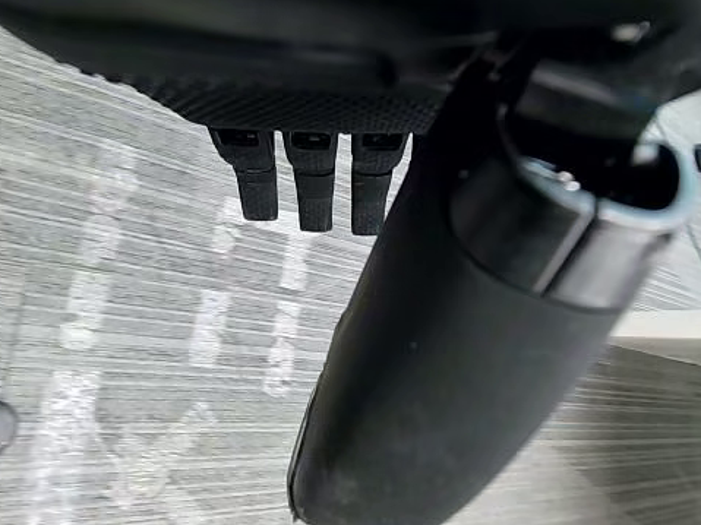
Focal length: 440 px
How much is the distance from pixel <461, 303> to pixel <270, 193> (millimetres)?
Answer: 128 millimetres
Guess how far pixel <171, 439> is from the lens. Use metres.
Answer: 0.599 metres
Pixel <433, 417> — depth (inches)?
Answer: 2.4 inches
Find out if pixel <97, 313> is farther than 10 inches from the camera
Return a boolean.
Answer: true
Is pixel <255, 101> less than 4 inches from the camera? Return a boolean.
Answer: true
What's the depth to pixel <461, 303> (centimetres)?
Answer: 5.2 centimetres
